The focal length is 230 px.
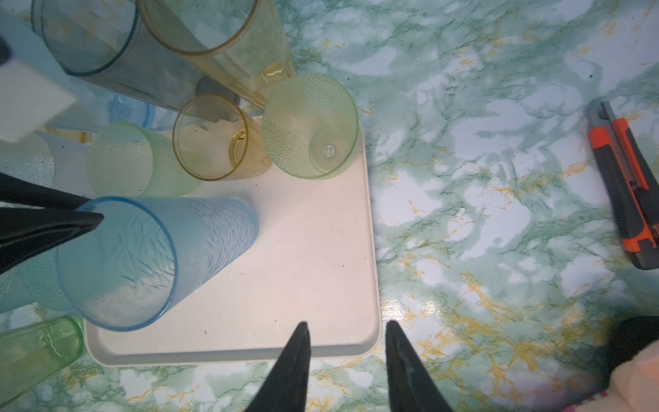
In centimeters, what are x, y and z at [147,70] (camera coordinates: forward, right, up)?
(18.4, -13.5, 9.5)

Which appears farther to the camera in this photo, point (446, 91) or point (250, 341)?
point (250, 341)

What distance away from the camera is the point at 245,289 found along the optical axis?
0.986 ft

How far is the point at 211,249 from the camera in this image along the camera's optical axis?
19.6cm

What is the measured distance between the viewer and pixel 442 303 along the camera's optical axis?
0.855 feet

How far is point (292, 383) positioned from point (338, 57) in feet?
0.98

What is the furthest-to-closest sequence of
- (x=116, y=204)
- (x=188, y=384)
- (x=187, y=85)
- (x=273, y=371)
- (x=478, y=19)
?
(x=188, y=384), (x=478, y=19), (x=187, y=85), (x=116, y=204), (x=273, y=371)

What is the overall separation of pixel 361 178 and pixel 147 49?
0.21 meters

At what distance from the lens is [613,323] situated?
0.752 ft

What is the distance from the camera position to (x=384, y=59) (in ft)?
0.87

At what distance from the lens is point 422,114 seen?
10.22 inches

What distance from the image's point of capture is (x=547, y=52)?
23.4cm

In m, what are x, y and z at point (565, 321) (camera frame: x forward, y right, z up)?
(0.238, 0.256, -0.119)

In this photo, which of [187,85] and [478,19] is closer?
[187,85]

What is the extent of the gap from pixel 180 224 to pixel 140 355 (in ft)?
0.90

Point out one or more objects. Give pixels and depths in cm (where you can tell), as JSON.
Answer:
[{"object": "tall amber glass", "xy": [218, 34]}, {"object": "dimpled green glass", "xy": [312, 124]}, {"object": "desk", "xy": [482, 160], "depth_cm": 24.9}, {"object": "tall smoky glass", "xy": [102, 44]}, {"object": "bright green glass", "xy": [33, 344]}]

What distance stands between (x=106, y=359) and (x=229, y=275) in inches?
7.72

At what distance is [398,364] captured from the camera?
0.07 metres
